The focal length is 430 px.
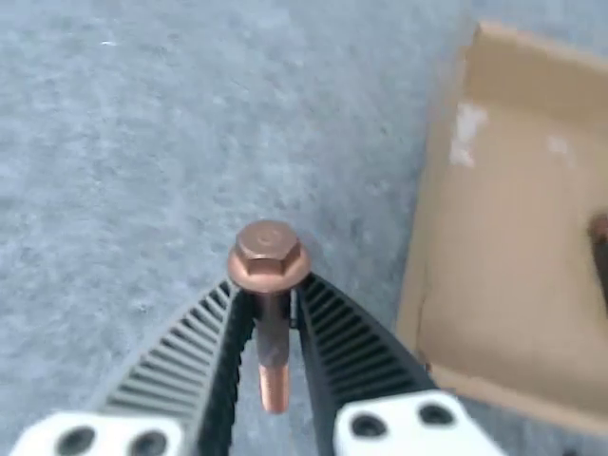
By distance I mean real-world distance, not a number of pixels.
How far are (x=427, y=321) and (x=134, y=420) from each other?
0.588 feet

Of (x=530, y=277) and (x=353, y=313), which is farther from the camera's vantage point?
(x=530, y=277)

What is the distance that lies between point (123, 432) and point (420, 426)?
0.05 m

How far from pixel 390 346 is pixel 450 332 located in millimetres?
144

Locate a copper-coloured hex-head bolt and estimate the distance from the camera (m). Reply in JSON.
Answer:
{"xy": [270, 285], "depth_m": 0.109}

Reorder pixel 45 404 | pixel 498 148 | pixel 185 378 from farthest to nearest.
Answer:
pixel 498 148 > pixel 45 404 > pixel 185 378

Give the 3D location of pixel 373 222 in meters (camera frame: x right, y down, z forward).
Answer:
(0.044, -0.003, 0.245)

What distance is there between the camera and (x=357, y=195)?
0.25 meters

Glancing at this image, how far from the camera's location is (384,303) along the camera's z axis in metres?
0.23

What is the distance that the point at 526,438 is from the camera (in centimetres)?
20.1

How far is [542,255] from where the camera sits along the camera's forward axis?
0.794 feet

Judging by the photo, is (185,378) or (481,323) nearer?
(185,378)

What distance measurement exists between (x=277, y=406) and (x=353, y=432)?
9.0cm

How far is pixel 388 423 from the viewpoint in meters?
0.07

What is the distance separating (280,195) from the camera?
9.59 inches

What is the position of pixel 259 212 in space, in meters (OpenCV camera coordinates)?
(-0.020, -0.008, 0.238)

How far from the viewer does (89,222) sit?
0.723ft

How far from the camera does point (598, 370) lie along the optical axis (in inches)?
8.65
